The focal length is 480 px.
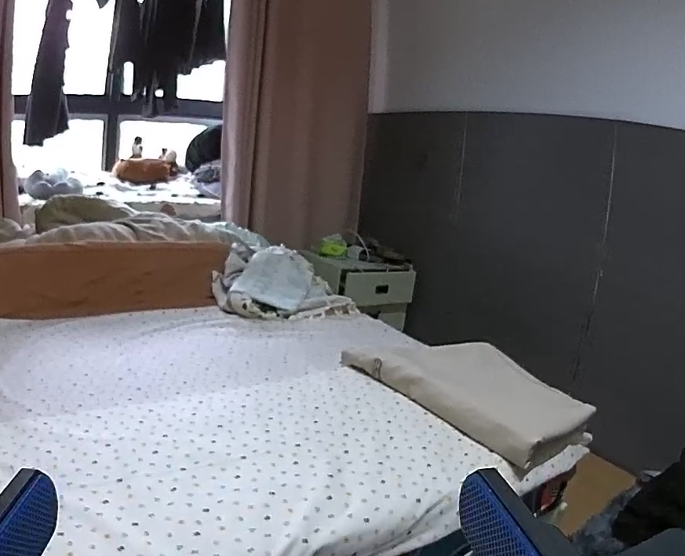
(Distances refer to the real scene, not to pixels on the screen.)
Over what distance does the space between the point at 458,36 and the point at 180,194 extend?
154.8cm

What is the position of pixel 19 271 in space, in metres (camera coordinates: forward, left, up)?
(0.964, 0.771, 0.031)

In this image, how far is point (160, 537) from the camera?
16.13 inches

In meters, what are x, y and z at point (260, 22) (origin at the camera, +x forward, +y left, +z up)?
(1.818, 0.301, 1.100)

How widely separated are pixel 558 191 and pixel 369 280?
84.8 centimetres

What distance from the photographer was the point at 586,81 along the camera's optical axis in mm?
1464

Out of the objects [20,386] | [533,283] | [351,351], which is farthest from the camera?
[533,283]

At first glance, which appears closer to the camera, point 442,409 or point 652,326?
point 442,409

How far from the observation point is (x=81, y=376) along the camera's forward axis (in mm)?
735

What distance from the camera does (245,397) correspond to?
743mm

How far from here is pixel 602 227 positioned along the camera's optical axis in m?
1.48

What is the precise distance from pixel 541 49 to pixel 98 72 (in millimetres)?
2256

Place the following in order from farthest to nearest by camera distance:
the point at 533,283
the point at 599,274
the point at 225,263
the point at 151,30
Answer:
the point at 151,30 → the point at 533,283 → the point at 599,274 → the point at 225,263

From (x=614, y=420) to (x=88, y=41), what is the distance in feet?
9.89

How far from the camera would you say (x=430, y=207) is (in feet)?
7.06

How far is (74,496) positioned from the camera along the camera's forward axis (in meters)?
0.44

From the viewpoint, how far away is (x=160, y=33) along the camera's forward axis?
2.01 m

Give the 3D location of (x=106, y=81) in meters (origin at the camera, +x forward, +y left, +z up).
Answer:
(2.330, 1.288, 1.166)

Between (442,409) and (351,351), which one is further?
(351,351)

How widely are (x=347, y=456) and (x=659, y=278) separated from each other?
125.6 cm

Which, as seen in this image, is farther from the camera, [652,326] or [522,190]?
[522,190]

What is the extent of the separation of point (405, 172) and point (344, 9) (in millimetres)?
862

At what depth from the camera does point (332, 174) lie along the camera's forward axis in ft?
7.29
